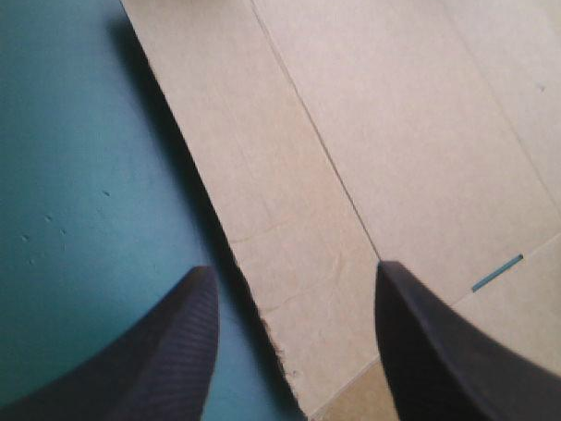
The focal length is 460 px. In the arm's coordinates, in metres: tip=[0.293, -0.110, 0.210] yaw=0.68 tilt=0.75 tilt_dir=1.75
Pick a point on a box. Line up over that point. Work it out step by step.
Box: at (388, 153)
Spot straight below the gripper: (186, 304)
Gap right in the image ≈ 0.139 m
Gap up in the image ≈ 0.101 m
Image right, in the arm's axes = (cos(yaw), sin(yaw)) = (cos(0.68), sin(0.68)) = (0.778, 0.629)
Image up, in the arm's axes = (-sin(yaw), cos(yaw)) = (-0.629, 0.778)
Move = gap right * image right + gap up * image up = 0.139 * (0.778, 0.629) + 0.101 * (-0.629, 0.778) = (0.045, 0.166) m
New position = tip + move = (0.293, -0.110) + (0.045, 0.166) = (0.338, 0.056) m
Length of the move = sqrt(0.045^2 + 0.166^2) = 0.172 m
Lined up before moving (within 0.02 m)? 0.172 >= 0.02, so no
